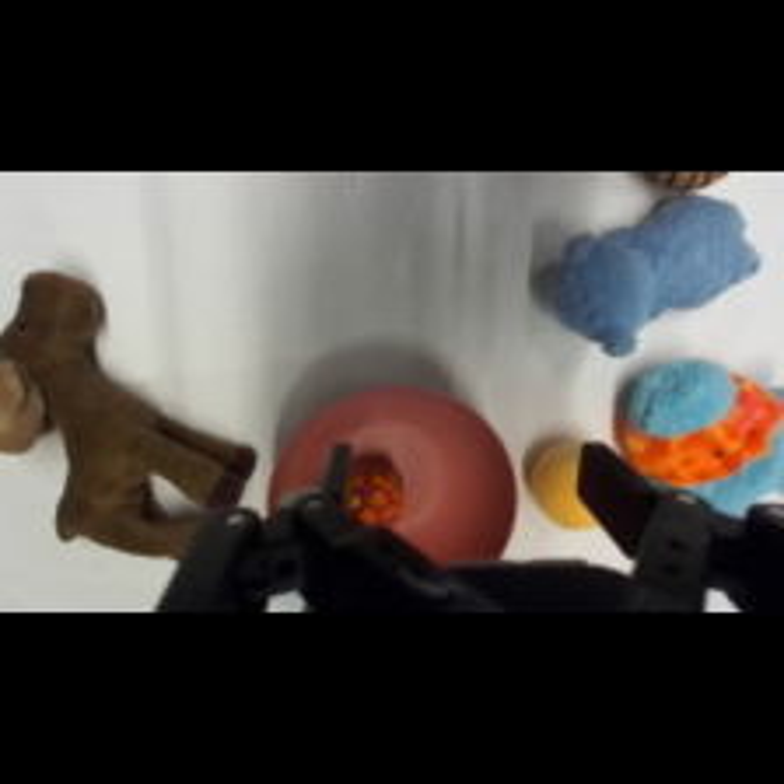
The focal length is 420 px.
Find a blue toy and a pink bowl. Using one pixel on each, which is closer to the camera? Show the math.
Blue toy: pixel (691, 250), depth ≈ 28.7 cm
Pink bowl: pixel (460, 474), depth ≈ 34.3 cm
Depths: 28.7 < 34.3
Answer: blue toy
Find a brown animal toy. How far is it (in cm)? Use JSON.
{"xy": [50, 376], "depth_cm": 27.2}
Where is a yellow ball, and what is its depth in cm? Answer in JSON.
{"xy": [554, 481], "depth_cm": 32.5}
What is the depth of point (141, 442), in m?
0.281
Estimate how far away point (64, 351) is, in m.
0.277
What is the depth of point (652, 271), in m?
0.287
